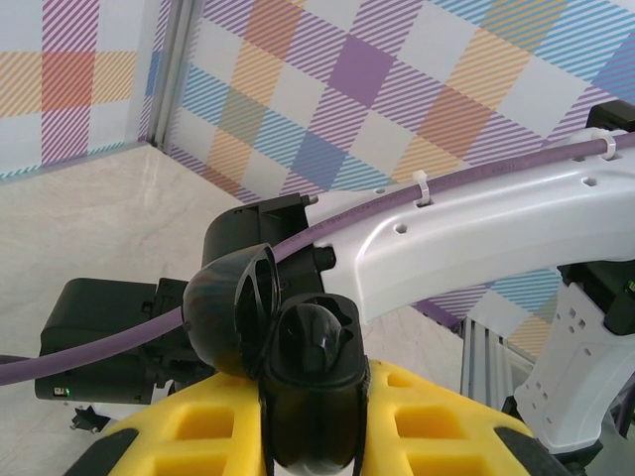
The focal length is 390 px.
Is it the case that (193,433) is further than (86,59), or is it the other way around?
(86,59)

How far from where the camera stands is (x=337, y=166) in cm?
73.2

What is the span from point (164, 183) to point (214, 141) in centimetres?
16.6

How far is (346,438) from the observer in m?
0.071

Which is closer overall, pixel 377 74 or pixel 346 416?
pixel 346 416

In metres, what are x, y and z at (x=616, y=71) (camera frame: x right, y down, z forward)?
(0.419, -0.230, 0.530)

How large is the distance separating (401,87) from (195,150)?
44.4cm

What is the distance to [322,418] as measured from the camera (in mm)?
68

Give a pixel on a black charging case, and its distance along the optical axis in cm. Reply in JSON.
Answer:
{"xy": [310, 397], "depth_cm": 6.7}

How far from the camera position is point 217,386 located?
0.241ft

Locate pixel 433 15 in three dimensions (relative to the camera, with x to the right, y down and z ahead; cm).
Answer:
(18.2, -33.7, 58.0)

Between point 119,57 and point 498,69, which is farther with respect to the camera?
point 119,57

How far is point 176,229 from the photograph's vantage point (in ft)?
2.006

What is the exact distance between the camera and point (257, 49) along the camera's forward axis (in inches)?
27.44

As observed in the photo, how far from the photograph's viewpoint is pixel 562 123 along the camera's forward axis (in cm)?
57.7

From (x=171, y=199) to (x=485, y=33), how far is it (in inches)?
21.94

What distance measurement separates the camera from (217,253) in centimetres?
19.7

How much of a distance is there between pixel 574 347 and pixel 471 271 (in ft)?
0.570
